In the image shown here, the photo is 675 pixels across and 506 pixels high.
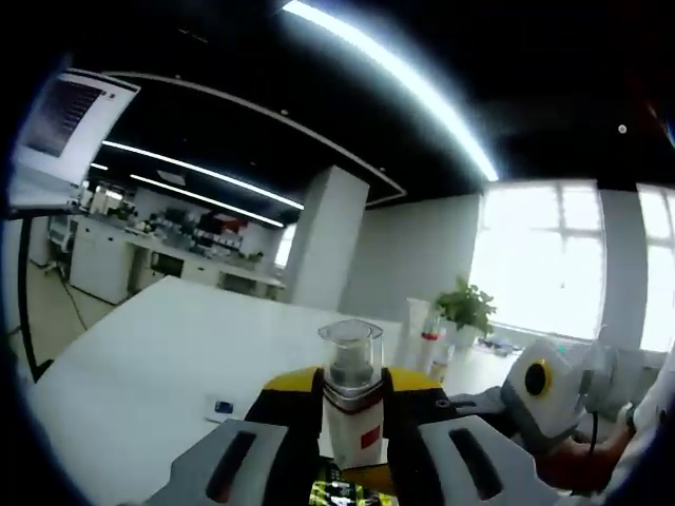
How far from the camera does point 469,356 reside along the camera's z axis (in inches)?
31.68

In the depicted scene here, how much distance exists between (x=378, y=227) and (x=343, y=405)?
3.856 meters

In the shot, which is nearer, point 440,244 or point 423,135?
point 423,135

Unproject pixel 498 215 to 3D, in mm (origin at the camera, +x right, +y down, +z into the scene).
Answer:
(1887, -632, 2293)

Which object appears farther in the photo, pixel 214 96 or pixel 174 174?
pixel 174 174

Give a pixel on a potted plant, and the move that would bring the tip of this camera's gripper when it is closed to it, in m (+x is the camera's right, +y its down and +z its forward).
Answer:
(465, 309), offset (0.589, 0.166, 0.865)

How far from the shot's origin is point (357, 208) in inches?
128.69

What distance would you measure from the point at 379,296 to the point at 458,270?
131.8 centimetres

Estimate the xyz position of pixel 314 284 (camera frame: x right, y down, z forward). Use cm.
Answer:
(-44.9, 24.7, 302.4)

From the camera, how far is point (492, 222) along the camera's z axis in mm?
2353

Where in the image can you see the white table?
(158, 369)

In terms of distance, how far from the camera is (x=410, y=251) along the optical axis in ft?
10.433

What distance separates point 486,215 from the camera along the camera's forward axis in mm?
2421

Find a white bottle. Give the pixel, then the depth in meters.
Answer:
(351, 421), 0.100 meters

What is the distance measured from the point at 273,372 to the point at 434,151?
284.6 cm

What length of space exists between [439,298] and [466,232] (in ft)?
6.004

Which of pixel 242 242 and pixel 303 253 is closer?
pixel 303 253

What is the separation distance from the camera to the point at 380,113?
6.611 feet

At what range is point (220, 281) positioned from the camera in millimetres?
2251

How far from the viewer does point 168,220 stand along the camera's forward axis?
393.7cm
